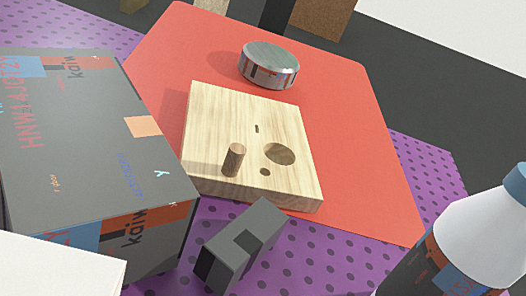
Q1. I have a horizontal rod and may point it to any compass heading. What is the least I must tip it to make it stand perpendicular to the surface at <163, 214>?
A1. Roughly 0 deg.

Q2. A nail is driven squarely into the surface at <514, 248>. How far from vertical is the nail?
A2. Roughly 65 deg.

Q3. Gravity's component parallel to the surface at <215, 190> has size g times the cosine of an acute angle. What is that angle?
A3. Roughly 0 deg.

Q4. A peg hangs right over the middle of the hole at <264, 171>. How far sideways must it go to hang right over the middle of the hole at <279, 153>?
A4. Roughly 1.5 inches.

